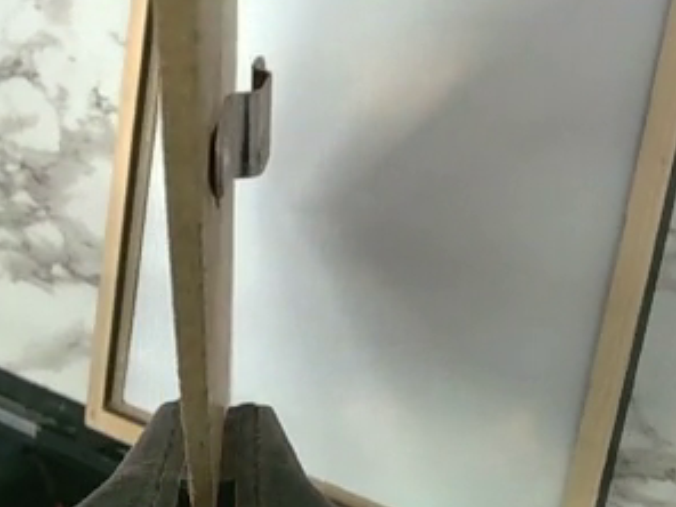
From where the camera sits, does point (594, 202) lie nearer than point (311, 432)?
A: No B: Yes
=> B
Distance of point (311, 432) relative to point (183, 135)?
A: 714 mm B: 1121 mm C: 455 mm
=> C
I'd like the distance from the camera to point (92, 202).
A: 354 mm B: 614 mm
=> B
